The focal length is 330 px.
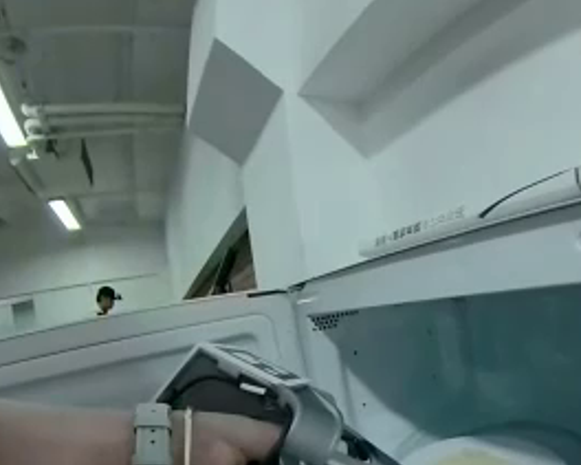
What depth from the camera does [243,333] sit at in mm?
321

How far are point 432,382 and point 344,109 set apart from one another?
0.69 m

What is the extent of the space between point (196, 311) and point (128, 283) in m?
6.17

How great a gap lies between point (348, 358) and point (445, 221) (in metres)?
0.23

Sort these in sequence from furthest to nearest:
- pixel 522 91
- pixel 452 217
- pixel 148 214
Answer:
pixel 148 214 → pixel 522 91 → pixel 452 217

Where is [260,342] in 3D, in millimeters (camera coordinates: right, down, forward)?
(-33, 106, 325)

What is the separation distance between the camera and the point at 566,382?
0.28 m

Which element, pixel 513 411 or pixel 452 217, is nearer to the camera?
pixel 452 217

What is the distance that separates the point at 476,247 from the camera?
0.15 metres

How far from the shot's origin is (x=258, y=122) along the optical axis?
3.148ft

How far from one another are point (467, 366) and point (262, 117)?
79.6 centimetres

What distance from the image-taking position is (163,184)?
16.854 ft

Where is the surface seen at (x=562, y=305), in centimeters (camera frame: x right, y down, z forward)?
(31.5, 6.9, 29.9)

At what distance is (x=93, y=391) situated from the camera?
10.65 inches

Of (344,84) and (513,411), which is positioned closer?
(513,411)

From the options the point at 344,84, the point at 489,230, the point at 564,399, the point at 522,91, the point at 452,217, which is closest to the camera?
the point at 489,230

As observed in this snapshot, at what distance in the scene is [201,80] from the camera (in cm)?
93.3

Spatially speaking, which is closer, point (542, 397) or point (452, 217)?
point (452, 217)

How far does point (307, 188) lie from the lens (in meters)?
0.76

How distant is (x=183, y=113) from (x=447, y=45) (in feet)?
9.87

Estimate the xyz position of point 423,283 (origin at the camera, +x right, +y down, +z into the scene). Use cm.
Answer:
(7.6, 2.7, 18.2)

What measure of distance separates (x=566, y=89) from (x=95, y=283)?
6.51m

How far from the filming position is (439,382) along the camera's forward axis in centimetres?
40.3
